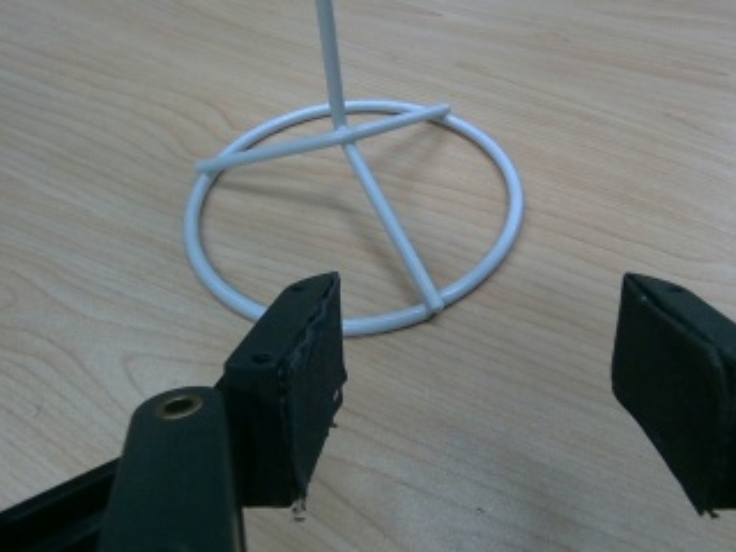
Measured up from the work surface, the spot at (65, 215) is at 0 centimeters.
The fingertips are 5 centimeters off the work surface.
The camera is 14 centimeters above the work surface.
